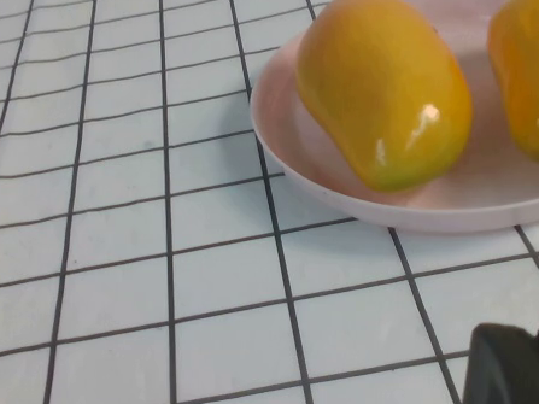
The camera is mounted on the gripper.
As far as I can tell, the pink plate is 306 millimetres from the camera.
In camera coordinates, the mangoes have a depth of 295 millimetres.
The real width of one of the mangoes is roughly 61 millimetres.
